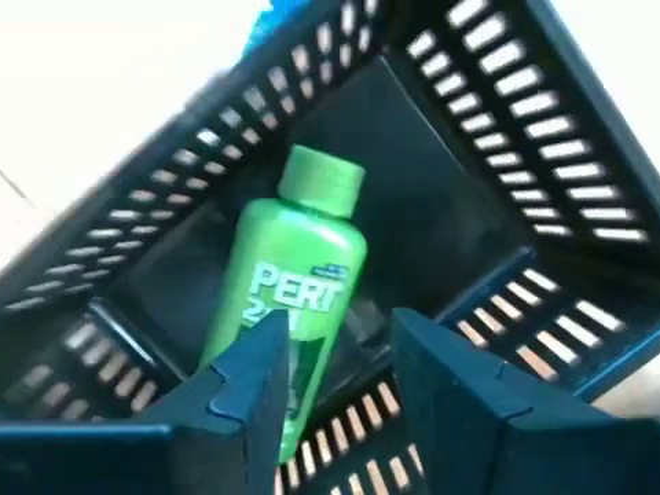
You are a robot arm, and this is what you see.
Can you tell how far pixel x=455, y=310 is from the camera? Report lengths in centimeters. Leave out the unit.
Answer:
15.6
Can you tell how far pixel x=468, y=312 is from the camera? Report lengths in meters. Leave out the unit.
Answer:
0.154
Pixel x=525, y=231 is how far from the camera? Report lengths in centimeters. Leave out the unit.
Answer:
15.2
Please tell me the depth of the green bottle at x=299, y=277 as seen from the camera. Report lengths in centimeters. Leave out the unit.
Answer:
12.0
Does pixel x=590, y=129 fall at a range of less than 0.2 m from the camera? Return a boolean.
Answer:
True
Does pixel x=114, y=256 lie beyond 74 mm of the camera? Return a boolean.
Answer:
True
